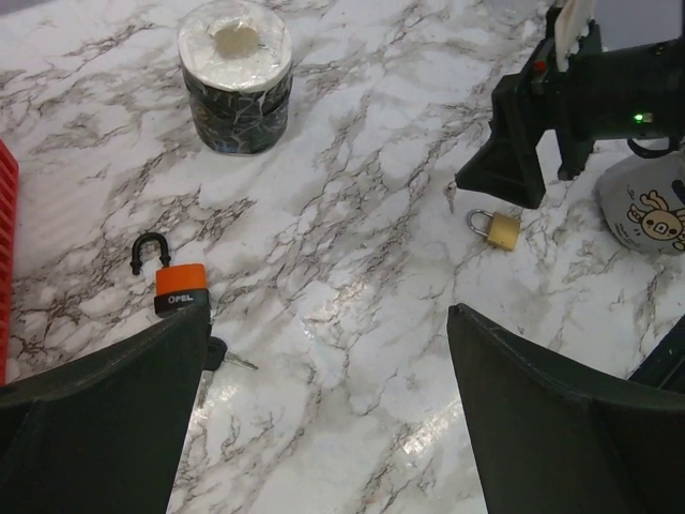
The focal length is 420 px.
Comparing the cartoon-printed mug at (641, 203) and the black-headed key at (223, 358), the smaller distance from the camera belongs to the black-headed key.
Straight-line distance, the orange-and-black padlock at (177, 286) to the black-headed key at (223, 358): 7.4 cm.
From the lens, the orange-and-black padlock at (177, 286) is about 36.4 cm away.
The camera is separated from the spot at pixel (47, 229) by 38.2 cm.
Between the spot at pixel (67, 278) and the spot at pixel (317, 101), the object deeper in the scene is the spot at pixel (317, 101).
